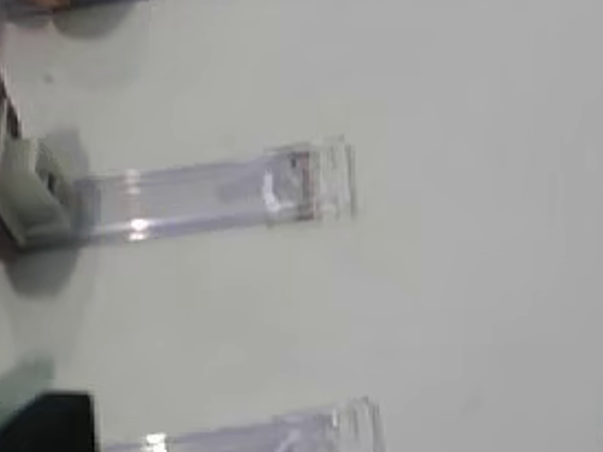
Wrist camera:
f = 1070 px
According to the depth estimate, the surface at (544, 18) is 487 mm from the camera.
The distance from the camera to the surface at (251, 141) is 470 mm.
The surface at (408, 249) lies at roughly 424 mm from the camera.
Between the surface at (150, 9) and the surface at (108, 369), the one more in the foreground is the surface at (108, 369).
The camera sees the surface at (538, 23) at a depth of 485 mm.
